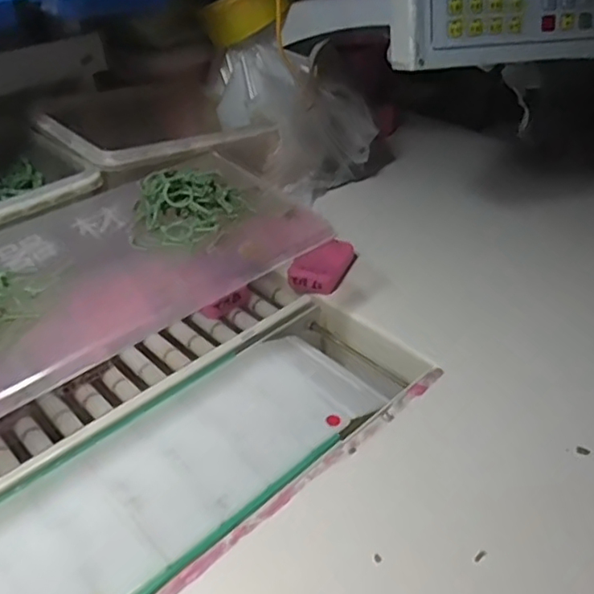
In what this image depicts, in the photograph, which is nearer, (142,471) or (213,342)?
(142,471)

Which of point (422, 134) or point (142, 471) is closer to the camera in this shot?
point (142, 471)

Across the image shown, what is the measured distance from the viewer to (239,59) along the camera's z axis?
25.93 inches

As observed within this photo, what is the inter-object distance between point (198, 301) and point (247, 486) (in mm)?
194

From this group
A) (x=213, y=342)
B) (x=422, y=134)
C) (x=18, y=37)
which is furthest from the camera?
(x=422, y=134)

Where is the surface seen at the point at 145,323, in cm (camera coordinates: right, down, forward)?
(-12.7, 2.2, 53.8)

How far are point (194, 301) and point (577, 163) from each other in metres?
0.553

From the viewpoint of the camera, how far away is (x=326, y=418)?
453mm

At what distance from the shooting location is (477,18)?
1.581 feet

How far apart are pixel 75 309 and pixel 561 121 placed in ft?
2.092

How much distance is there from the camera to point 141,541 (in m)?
0.390

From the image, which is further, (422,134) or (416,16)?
(422,134)

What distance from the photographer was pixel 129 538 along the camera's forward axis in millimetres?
392

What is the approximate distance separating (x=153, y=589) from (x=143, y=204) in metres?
0.277

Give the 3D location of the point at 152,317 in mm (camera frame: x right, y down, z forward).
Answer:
(-122, 17, 542)

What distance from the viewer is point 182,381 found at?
494 millimetres

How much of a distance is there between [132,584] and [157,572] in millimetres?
15

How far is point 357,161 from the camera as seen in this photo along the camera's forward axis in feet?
2.440

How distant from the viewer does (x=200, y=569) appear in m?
0.383

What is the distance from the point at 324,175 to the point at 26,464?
1.442 ft

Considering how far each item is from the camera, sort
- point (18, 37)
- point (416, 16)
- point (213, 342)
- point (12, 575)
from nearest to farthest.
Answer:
point (12, 575), point (416, 16), point (213, 342), point (18, 37)

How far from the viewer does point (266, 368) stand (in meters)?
0.496

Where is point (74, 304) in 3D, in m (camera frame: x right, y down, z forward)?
(-0.178, 0.005, 0.518)
